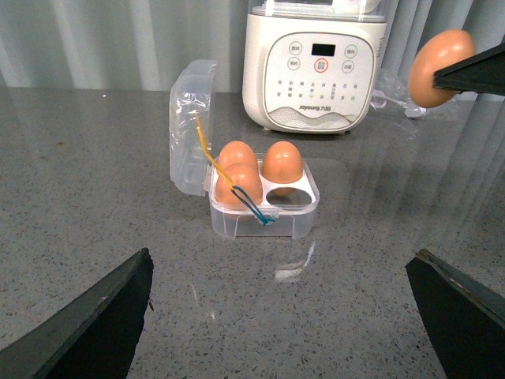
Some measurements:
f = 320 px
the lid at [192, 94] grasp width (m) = 0.031
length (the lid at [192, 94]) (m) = 0.109
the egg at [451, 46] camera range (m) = 0.206
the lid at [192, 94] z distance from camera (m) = 0.222
